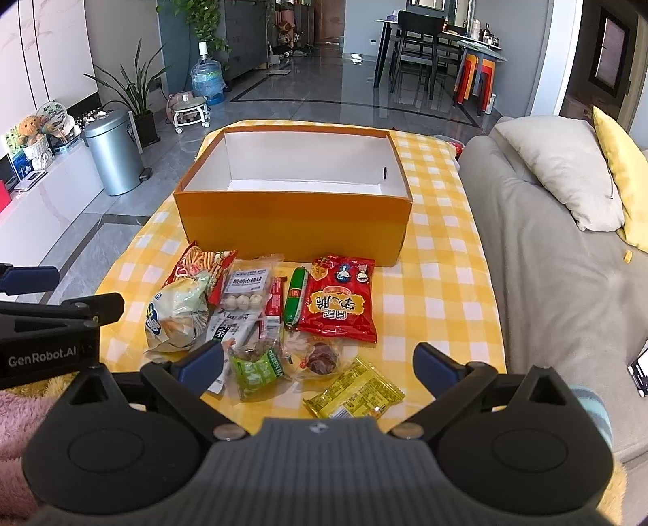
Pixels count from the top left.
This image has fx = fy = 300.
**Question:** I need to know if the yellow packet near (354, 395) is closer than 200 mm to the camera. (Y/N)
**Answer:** N

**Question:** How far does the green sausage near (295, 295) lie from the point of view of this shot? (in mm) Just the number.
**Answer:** 361

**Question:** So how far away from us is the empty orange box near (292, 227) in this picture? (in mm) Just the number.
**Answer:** 375

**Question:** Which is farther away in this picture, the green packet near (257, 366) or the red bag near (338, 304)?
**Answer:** red bag

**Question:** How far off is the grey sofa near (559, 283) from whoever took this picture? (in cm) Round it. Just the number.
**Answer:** 44

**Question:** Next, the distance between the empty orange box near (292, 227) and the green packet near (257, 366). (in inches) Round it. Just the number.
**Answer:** 7

